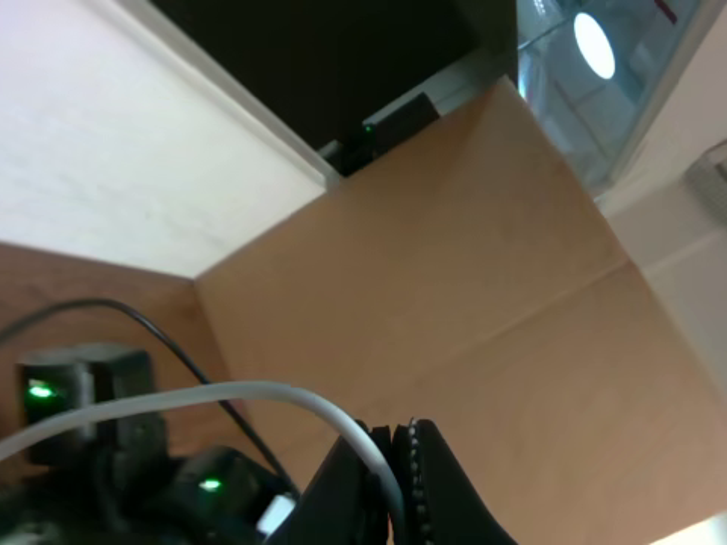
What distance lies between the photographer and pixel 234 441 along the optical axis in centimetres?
91.7

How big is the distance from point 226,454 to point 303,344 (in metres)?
0.651

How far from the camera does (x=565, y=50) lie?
317.7cm

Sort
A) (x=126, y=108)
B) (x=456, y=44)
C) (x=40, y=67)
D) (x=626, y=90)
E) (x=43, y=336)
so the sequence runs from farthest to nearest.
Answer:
1. (x=626, y=90)
2. (x=456, y=44)
3. (x=43, y=336)
4. (x=126, y=108)
5. (x=40, y=67)

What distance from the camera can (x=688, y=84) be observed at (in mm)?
1532

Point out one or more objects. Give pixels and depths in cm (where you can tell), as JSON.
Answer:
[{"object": "white cable", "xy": [283, 397]}, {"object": "brown cardboard panel", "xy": [509, 305], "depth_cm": 86.2}]

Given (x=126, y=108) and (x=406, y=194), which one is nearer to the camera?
(x=126, y=108)

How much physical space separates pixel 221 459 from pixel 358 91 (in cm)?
72.4

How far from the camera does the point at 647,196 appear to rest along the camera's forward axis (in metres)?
3.086

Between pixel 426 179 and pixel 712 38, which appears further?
pixel 712 38

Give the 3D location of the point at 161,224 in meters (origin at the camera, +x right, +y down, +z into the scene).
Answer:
(-0.335, -0.079, 0.837)

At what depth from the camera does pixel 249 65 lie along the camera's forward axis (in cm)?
71.7

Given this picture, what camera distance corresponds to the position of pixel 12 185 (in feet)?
2.010

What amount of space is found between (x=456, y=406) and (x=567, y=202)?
413mm

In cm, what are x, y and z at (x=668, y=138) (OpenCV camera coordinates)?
(130.7, -57.4, 202.3)

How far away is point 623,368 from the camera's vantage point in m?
0.796

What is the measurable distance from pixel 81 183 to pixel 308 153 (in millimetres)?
371

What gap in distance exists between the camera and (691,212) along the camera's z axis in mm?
3021
